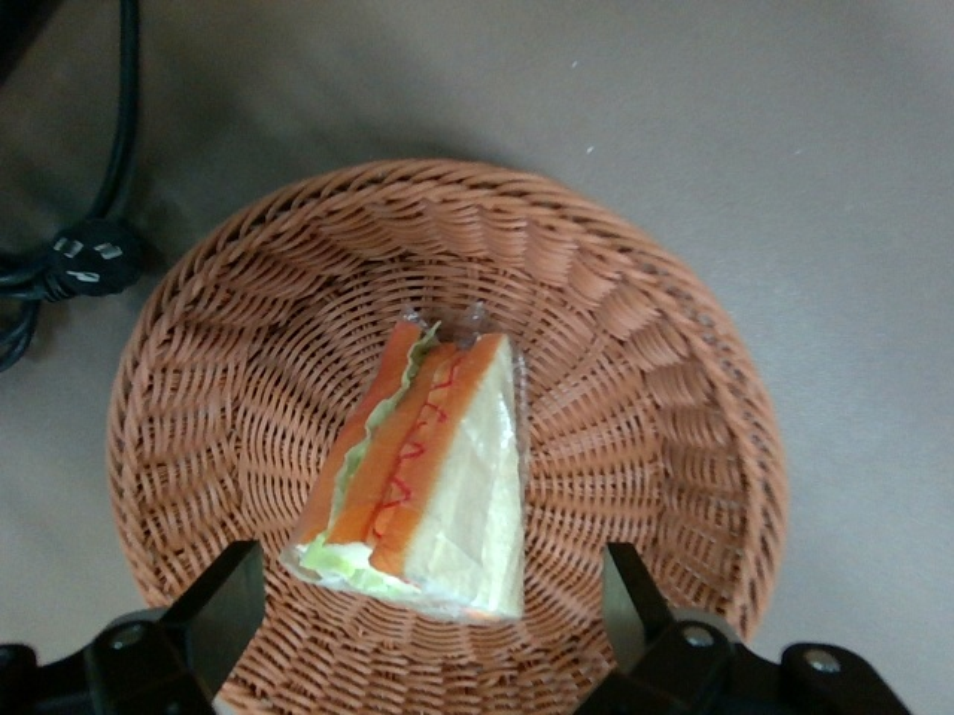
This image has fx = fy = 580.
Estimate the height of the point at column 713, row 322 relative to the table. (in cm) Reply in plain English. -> The point at column 713, row 322 is 5.6 cm above the table.
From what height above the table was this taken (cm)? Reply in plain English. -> The lens's height over the table is 27.4 cm.
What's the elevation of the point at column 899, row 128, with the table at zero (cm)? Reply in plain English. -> Relative to the table, the height of the point at column 899, row 128 is 0.0 cm.
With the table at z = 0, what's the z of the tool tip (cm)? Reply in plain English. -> The fingertips are 13.0 cm off the table.
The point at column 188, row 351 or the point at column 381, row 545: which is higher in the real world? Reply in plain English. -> Of the point at column 188, row 351 and the point at column 381, row 545, the point at column 381, row 545 is higher.
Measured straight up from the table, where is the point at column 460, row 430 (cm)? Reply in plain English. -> Measured up from the table, the point at column 460, row 430 is at 8.7 cm.
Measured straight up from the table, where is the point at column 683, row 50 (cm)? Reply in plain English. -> Measured up from the table, the point at column 683, row 50 is at 0.0 cm.
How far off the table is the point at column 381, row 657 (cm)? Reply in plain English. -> Measured up from the table, the point at column 381, row 657 is at 1.7 cm.
